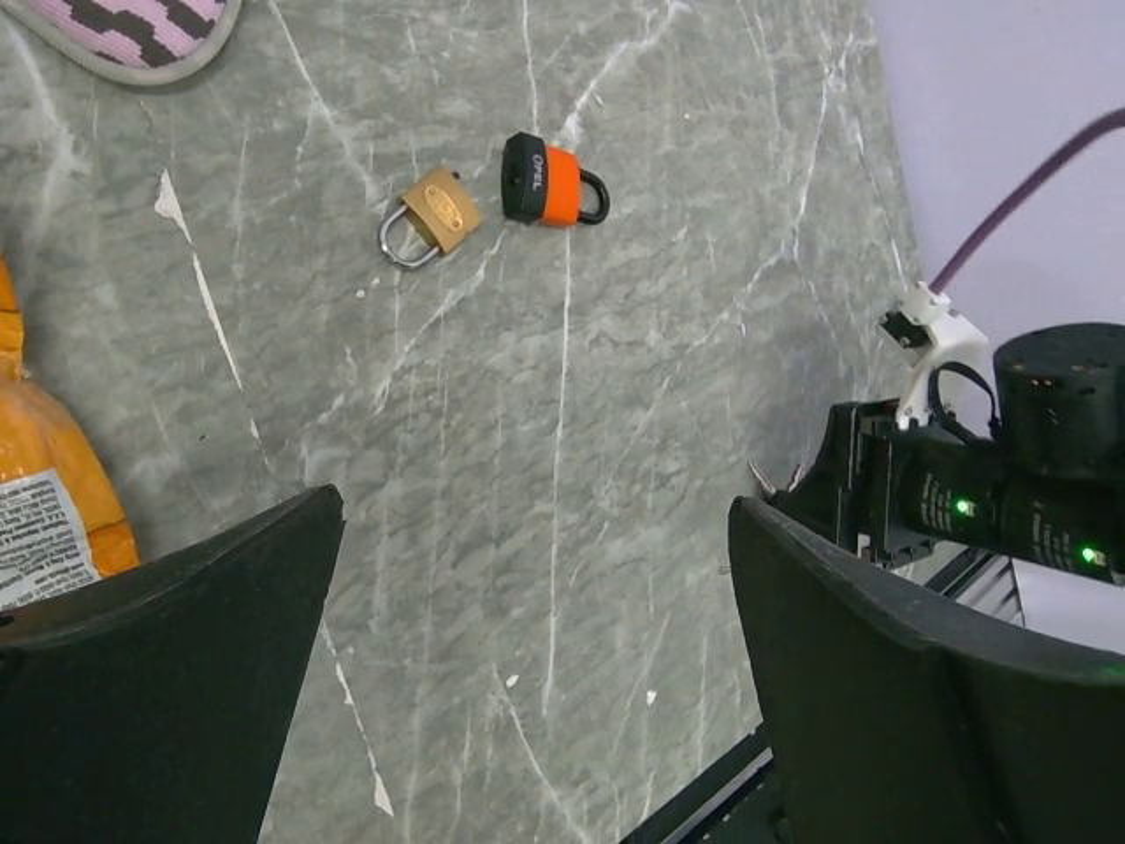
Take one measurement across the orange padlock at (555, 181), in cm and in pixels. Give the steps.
True size: about 4.2 cm
Endpoints: (551, 223), (559, 150)
Size in pixels = sqrt((559 - 551)^2 + (223 - 150)^2) = 73 px
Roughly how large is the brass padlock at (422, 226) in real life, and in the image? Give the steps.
True size: about 5.5 cm
Endpoints: (386, 256), (465, 191)
Size in pixels = sqrt((465 - 386)^2 + (256 - 191)^2) = 102 px
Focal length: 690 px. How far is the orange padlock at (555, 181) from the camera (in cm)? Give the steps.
Distance = focal length * true size / size in pixels = 690 * 4.2 / 73 = 39.7 cm
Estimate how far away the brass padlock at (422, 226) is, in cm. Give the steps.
Distance = focal length * true size / size in pixels = 690 * 5.5 / 102 = 37.2 cm
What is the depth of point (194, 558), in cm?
10.0
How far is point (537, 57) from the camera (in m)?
0.41
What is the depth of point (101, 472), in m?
0.26
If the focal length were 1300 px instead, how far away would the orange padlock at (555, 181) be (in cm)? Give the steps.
Distance = focal length * true size / size in pixels = 1300 * 4.2 / 73 = 74.8 cm
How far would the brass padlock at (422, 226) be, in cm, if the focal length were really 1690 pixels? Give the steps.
Distance = focal length * true size / size in pixels = 1690 * 5.5 / 102 = 91.1 cm
